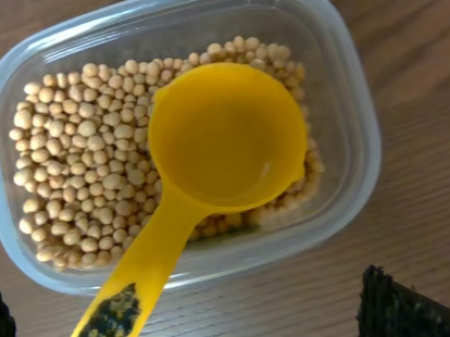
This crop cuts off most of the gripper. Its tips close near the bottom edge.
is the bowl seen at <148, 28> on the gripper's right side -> no
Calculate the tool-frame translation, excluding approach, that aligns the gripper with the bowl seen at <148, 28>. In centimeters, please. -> left: 1.2 cm, up: 7.2 cm
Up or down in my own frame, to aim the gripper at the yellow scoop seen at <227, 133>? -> up
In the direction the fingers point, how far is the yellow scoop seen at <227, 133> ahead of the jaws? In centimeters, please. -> around 8.2 cm
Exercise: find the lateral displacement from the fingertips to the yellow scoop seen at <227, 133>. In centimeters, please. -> right: 2.3 cm
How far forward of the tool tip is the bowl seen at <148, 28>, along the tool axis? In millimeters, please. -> around 99 mm
